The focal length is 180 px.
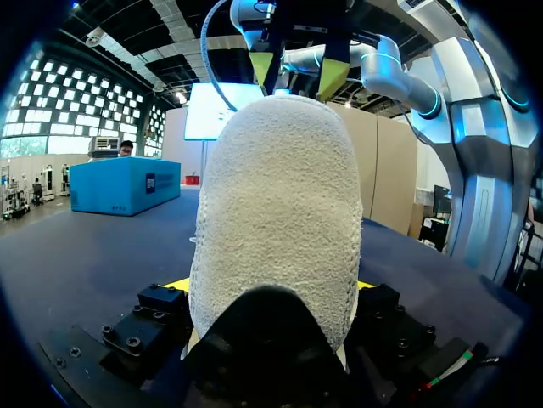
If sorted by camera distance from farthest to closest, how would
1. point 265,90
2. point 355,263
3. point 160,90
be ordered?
point 160,90
point 265,90
point 355,263

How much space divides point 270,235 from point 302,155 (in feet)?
0.10

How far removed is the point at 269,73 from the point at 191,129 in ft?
5.74

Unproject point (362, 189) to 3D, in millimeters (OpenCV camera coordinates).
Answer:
(1270, -261, 2219)

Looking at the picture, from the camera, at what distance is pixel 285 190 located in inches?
2.33

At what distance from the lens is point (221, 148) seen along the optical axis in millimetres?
67

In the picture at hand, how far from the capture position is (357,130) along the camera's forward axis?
2.05 meters

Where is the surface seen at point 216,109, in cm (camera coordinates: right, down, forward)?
(-53.1, -98.6, 154.3)

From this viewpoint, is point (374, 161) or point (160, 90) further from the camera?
point (160, 90)

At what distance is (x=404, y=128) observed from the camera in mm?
2001

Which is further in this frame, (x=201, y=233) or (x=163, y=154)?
(x=163, y=154)

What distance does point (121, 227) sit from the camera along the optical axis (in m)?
0.26

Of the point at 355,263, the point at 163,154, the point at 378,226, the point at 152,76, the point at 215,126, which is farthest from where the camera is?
the point at 152,76

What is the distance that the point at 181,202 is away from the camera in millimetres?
547

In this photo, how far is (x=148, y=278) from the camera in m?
0.14

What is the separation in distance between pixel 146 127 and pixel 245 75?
12.435 ft

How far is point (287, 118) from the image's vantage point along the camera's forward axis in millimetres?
65

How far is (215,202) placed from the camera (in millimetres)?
62

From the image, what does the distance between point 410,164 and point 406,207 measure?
0.70 m

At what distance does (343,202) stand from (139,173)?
18.50 inches

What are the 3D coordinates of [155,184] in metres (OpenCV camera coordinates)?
(-0.340, -0.069, 0.453)

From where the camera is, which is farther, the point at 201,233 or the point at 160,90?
the point at 160,90

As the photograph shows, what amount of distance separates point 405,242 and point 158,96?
24.083 ft
